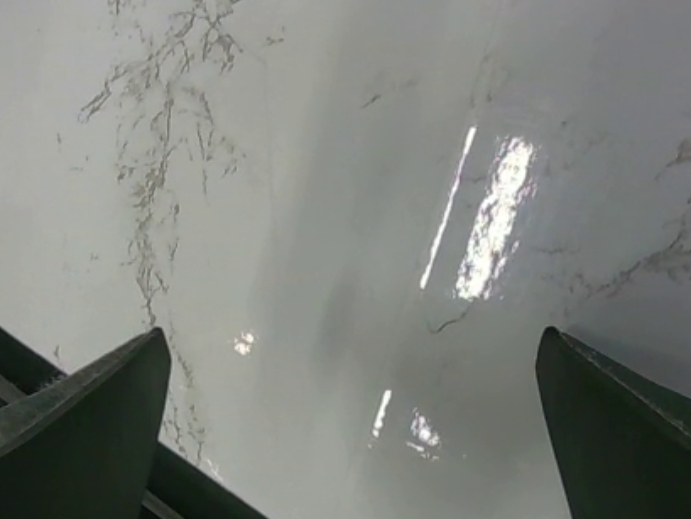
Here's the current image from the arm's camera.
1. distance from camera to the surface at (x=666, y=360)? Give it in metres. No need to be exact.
~0.14m
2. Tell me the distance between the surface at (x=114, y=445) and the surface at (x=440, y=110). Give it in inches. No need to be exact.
~4in
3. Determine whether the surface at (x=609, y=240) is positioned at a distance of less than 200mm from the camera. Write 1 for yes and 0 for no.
1
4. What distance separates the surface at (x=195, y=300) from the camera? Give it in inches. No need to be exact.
~8in
